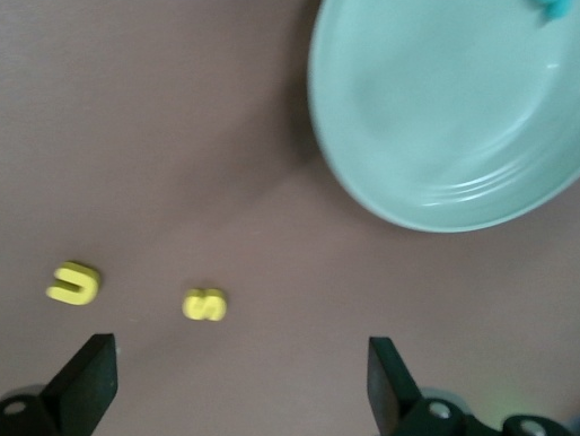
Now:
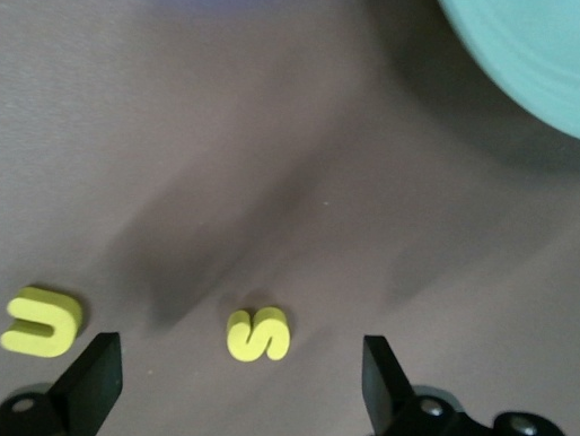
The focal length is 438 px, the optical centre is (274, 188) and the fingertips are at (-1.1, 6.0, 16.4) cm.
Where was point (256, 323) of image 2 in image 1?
[205, 298]
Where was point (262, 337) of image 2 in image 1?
[207, 306]
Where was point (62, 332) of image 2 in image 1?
[87, 290]
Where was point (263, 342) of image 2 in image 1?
[208, 310]
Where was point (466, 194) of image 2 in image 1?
[338, 236]
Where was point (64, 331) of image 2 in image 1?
[89, 289]
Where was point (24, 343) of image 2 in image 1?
[62, 295]
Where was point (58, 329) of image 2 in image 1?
[84, 288]
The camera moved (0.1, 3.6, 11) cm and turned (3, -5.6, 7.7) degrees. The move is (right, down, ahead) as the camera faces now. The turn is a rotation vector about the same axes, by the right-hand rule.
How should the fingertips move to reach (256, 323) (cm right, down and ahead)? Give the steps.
Match in image 1: (205, 298)
Lens distortion: small
Corrected for the turn = (205, 298) rotated by (-3, 5.6, -7.7) degrees = (264, 327)
Shift in x = 264 - 256 = 8 px, too small to triangulate
Depth: about 17.0 cm
Right of the camera = (x - centre x) * depth / focal length = (256 - 274) * 17.0 / 438 = -0.7 cm
Down from the camera = (y - centre y) * depth / focal length = (323 - 188) * 17.0 / 438 = 5.2 cm
From the fingertips = (right, down, depth) - fingertips = (-0.7, 5.2, 17.0) - (-1.1, 6.0, 16.4) = (0.4, -0.8, 0.6) cm
Is that point where the fingertips would close? maybe
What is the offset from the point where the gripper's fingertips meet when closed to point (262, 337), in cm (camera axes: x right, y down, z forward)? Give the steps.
Match in image 1: (207, 306)
Lens distortion: small
Corrected for the turn = (207, 306) rotated by (-3, 5.6, -7.7) degrees = (267, 335)
Shift in x = 267 - 262 = 5 px, too small to triangulate
Depth: about 17.0 cm
Right of the camera = (x - centre x) * depth / focal length = (262 - 274) * 17.0 / 438 = -0.5 cm
Down from the camera = (y - centre y) * depth / focal length = (337 - 188) * 17.0 / 438 = 5.8 cm
From the fingertips = (right, down, depth) - fingertips = (-0.5, 5.8, 17.0) - (-1.1, 6.0, 16.4) = (0.6, -0.2, 0.6) cm
Is that point where the fingertips would close? maybe
